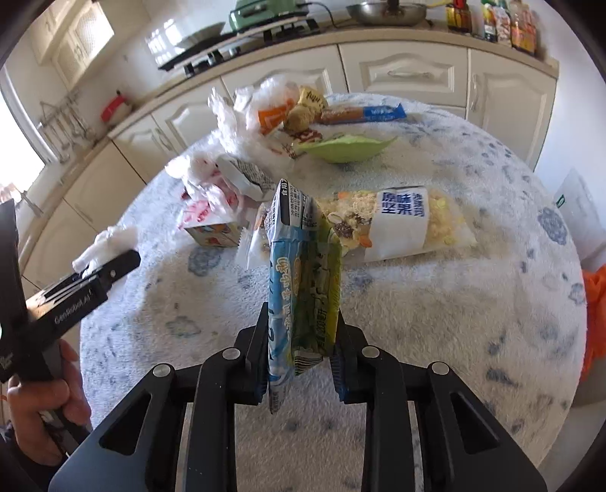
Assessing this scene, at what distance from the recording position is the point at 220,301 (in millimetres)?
158

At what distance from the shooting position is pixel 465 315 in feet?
0.338

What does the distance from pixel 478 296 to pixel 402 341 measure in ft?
0.180

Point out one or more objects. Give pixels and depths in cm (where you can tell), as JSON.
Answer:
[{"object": "orange bag", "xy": [596, 313]}, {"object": "green wrapper", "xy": [345, 150], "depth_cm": 16.5}, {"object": "nut snack bag", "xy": [402, 223], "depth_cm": 11.9}, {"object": "small carton", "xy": [212, 230], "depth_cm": 17.2}]

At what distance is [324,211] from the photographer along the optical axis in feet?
0.442

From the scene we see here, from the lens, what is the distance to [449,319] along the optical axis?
10.6 centimetres

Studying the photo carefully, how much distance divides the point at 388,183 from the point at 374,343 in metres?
0.122

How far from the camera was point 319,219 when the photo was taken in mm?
86

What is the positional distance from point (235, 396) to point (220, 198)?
0.143 m

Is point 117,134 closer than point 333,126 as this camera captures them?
No

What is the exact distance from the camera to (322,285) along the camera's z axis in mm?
87

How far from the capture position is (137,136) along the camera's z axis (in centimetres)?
84.7

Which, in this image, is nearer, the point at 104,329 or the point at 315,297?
the point at 315,297

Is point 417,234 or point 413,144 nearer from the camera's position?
point 417,234

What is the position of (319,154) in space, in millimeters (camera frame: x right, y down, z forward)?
(18, -75, 177)

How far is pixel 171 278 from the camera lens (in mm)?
187

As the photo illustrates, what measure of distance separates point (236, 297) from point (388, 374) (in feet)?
0.384

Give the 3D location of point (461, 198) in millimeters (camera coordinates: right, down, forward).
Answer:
(125, -38, 143)
